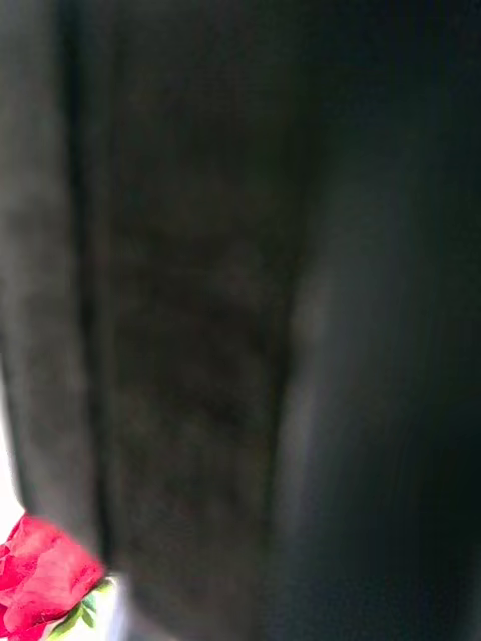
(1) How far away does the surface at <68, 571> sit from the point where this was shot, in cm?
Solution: The surface at <68, 571> sits about 23.3 cm away.
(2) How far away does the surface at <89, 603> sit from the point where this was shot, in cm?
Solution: The surface at <89, 603> sits about 24.7 cm away.
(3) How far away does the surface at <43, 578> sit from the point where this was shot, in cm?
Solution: The surface at <43, 578> sits about 22.2 cm away.
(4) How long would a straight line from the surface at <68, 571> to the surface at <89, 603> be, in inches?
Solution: Around 1.3 in.
